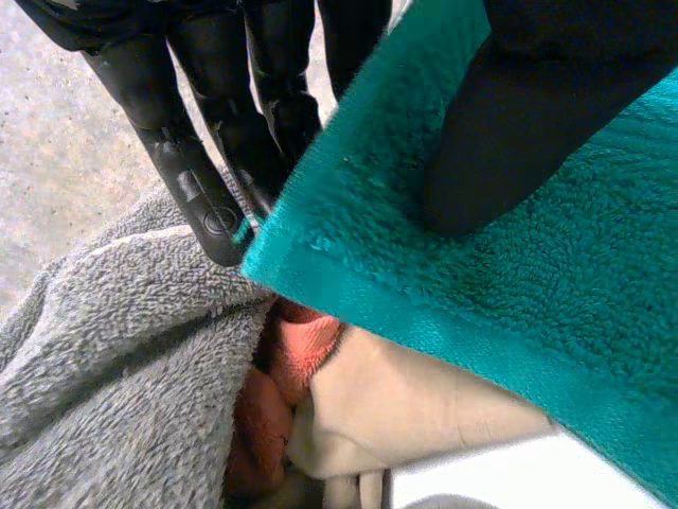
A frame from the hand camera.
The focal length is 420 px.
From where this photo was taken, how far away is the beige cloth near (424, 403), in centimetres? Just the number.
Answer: 15.5
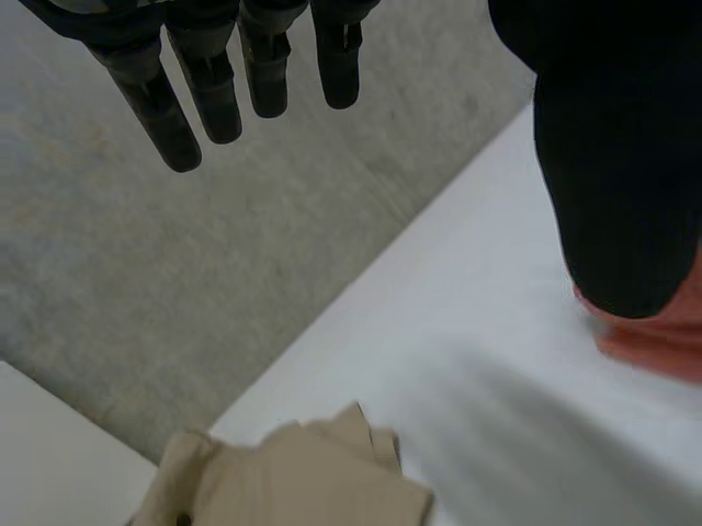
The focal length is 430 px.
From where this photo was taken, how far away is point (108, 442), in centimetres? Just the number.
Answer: 63.9
